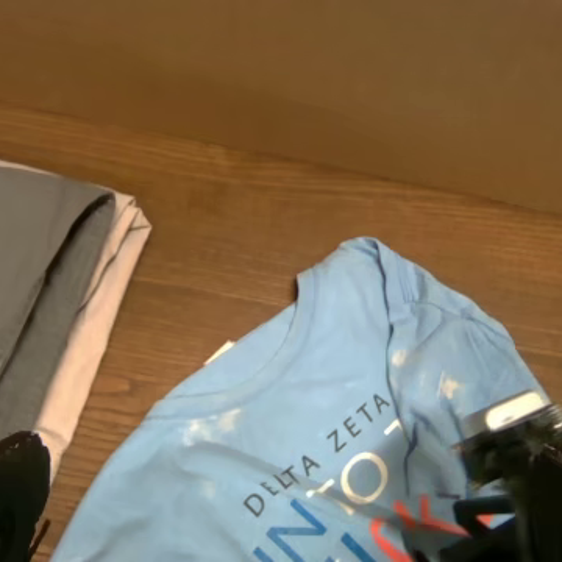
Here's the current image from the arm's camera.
how much further forward from fingertips to the light blue T-shirt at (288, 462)
Measure in cm.
Answer:
About 21.8 centimetres
Measure the gap from the fingertips to the white cloth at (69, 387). Measure in cm.
Answer:
About 33.9 centimetres
